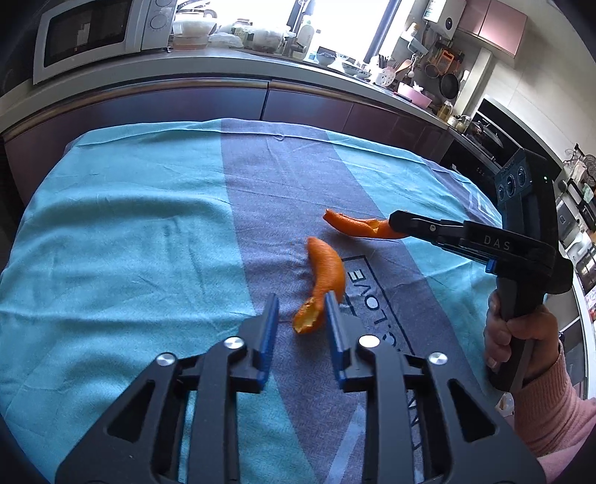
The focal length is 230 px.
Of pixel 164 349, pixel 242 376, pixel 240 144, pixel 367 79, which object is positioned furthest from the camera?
pixel 367 79

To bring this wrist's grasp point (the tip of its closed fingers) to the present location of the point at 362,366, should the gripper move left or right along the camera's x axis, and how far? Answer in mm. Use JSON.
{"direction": "right", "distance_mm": 21}

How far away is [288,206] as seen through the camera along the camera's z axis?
0.212 m

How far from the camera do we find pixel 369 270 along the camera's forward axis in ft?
0.622

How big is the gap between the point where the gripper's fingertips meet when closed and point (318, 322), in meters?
0.018

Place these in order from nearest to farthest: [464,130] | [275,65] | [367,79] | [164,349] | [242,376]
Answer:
[242,376] < [164,349] < [275,65] < [367,79] < [464,130]

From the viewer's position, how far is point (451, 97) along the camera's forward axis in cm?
140.6

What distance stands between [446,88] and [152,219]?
7.460 ft

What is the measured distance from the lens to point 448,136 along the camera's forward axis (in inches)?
48.49

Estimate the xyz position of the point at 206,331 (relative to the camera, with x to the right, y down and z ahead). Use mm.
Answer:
(-54, 52, 117)

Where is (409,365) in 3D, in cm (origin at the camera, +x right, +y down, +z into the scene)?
(3.9, 4.5, 6.7)

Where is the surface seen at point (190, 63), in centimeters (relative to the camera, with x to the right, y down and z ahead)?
(-23.5, -37.8, 33.7)

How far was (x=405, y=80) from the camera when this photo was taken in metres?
1.272

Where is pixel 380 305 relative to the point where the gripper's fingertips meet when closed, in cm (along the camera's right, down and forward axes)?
(6.3, 1.6, 3.7)

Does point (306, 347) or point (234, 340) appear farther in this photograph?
point (306, 347)

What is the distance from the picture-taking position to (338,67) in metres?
0.994

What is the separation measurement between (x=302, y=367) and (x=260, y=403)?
3.3cm

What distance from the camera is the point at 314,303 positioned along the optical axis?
0.135 m

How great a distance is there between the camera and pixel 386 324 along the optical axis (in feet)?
0.511

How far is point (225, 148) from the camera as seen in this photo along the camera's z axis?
0.248 m

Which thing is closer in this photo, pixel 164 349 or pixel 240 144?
pixel 164 349

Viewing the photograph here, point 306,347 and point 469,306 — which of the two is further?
point 469,306

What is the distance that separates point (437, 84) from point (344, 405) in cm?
225.0

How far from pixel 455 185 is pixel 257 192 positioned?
488 mm

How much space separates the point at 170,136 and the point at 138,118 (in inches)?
10.59

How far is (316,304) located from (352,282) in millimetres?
52

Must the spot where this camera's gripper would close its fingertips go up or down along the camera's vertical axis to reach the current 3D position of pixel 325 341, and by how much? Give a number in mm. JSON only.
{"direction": "down", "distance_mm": 30}
